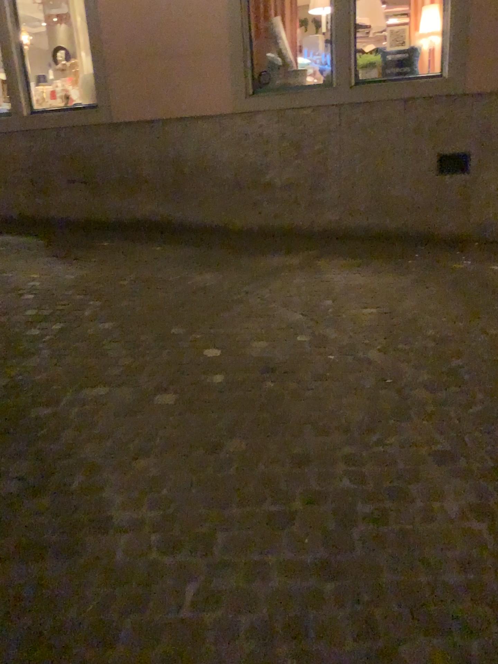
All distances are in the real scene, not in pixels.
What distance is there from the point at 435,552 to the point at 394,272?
306 centimetres

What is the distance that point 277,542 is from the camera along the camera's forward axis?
174 cm

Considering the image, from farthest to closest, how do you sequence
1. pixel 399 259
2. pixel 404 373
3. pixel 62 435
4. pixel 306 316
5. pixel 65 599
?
pixel 399 259 → pixel 306 316 → pixel 404 373 → pixel 62 435 → pixel 65 599

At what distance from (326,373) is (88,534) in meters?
1.47

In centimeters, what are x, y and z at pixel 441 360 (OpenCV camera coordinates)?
(103, 19, 294)

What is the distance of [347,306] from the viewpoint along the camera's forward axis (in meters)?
3.80

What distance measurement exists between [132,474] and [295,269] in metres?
2.89

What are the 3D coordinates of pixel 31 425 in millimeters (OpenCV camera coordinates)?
(-951, 442, 2416)

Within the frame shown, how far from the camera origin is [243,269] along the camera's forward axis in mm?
4664

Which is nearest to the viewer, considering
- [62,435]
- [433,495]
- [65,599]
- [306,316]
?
[65,599]

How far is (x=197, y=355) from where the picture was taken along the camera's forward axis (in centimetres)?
307

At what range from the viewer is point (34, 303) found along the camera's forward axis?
3834 millimetres

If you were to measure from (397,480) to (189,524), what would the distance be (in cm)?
77

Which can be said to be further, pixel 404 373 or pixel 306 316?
pixel 306 316

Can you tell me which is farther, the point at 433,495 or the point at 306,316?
the point at 306,316

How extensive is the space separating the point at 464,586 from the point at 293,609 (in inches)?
19.6

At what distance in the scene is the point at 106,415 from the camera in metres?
2.48

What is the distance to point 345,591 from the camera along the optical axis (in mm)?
1568

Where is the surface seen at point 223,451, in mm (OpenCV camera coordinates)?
(-99, 506, 2201)

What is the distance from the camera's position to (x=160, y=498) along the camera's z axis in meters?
1.95

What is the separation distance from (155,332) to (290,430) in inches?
53.0

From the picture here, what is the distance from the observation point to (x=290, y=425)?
238 cm
